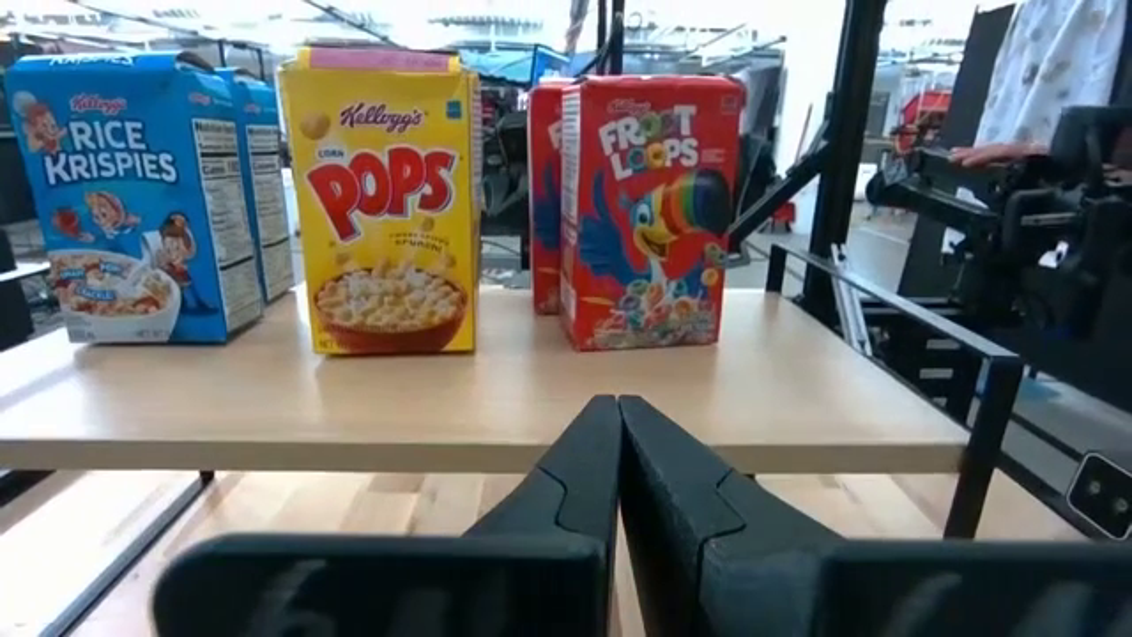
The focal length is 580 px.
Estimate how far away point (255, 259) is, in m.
0.323
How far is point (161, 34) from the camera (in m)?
4.700
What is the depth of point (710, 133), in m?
0.254
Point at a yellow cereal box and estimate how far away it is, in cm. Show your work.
Pixel: (379, 103)
Opposite edges: (381, 50), (381, 353)
Apparent size = 353 - 50 = 303 px
True size ≈ 12.9 cm
Distance = focal length · true size / apparent size = 580 · 12.9 / 303 = 24.7 cm
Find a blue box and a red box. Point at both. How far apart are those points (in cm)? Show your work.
Blue box: at (124, 117), depth ≈ 24.4 cm
Red box: at (650, 126), depth ≈ 24.9 cm
Offset in the image plane ≈ 22.7 cm
Depth offset = 24.9 - 24.4 = 0.5 cm
Distance = √(offset in the image plane² + depth offset²) = √(22.7² + 0.5²) = 22.7 cm
